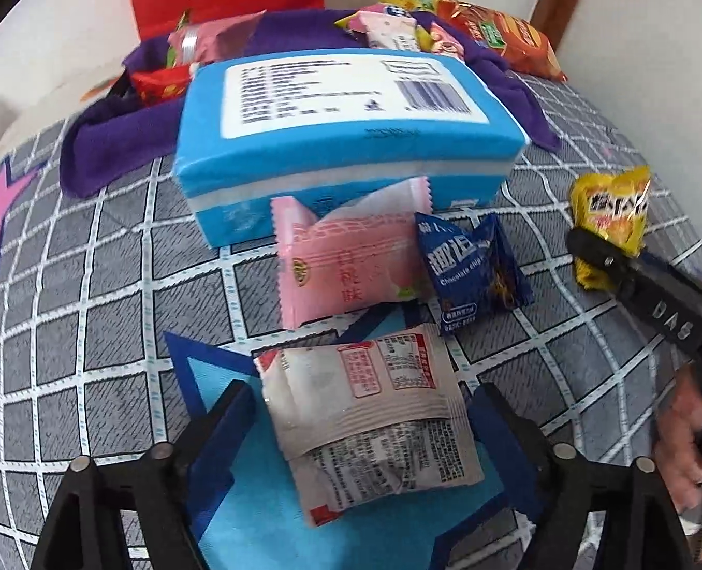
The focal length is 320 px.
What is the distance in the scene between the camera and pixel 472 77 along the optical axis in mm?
141

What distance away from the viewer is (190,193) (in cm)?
10.6

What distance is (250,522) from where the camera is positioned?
86 millimetres

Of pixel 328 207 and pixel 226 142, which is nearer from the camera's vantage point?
pixel 226 142

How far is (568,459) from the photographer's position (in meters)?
0.058

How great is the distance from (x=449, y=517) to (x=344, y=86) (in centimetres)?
17.9

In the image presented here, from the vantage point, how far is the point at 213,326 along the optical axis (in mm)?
125

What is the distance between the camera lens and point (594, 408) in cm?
11.5

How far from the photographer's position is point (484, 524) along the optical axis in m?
0.091

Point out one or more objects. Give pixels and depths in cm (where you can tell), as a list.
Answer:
- pink packet (342, 261): 12.0 cm
- white snack packet (368, 417): 9.4 cm
- grey checked bed cover (85, 334)
- blue tissue pack (337, 116): 10.9 cm
- dark blue cookie packet (471, 268): 12.3 cm

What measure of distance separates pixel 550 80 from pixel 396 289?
17.69 inches

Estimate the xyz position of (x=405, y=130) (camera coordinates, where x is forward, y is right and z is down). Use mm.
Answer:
(112, 20, -60)

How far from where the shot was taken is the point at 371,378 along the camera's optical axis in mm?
103

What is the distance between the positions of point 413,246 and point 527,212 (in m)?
0.100

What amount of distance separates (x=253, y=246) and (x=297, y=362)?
62 mm

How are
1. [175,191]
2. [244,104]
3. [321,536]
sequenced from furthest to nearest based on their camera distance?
[175,191]
[244,104]
[321,536]

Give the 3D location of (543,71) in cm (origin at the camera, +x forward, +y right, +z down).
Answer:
(30.6, 26.1, -30.2)

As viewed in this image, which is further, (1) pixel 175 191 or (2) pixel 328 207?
(1) pixel 175 191
